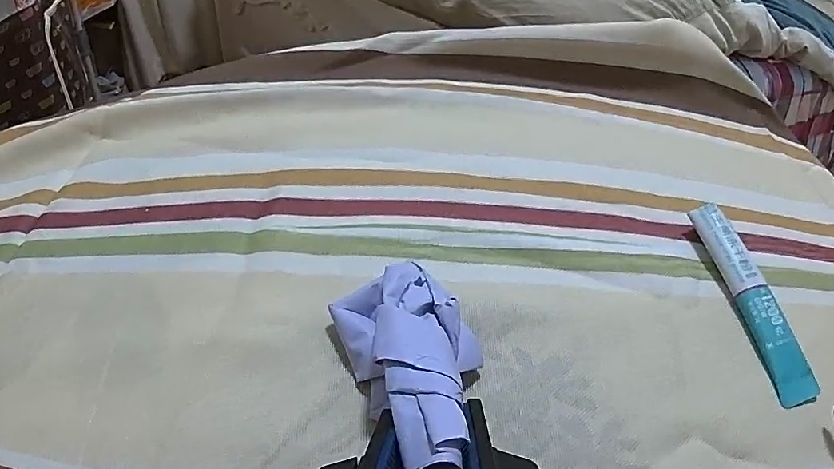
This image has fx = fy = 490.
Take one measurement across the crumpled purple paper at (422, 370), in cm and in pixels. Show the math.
Physical span ≈ 3.6 cm
Edge pixels: (368, 398), (478, 342)
Span in pixels = √((478 - 368)² + (398 - 342)²) = 123 px
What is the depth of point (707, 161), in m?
0.237
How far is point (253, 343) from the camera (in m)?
0.148
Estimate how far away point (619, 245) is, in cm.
18.6
